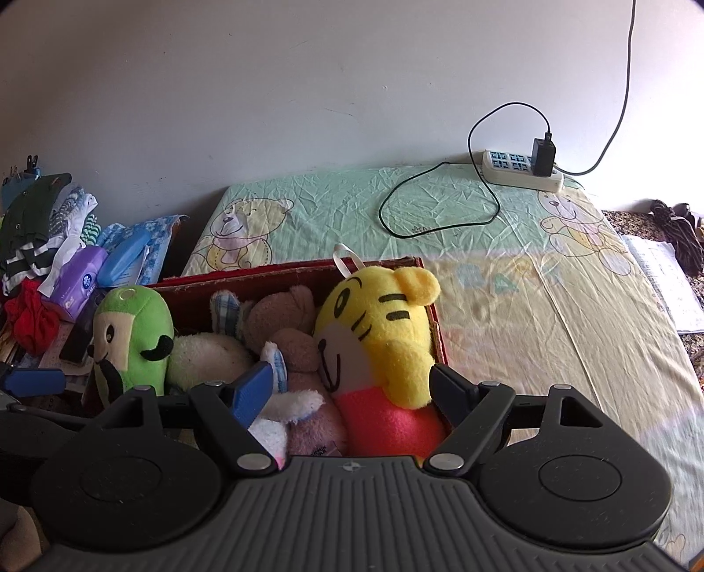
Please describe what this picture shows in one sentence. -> A black gripper is positioned in front of a box of plush toys, beside a surface covered with a bear-patterned cloth on which a white power strip and a black cable rest.
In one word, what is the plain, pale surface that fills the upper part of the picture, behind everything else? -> Wall
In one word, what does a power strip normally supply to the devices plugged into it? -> Electricity
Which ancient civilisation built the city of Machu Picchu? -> Machu Picchu was built by the Inca civilisation.
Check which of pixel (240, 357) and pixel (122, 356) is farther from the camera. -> Pixel (240, 357).
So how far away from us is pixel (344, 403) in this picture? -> 206 mm.
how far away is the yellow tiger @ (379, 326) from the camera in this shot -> 195 mm.
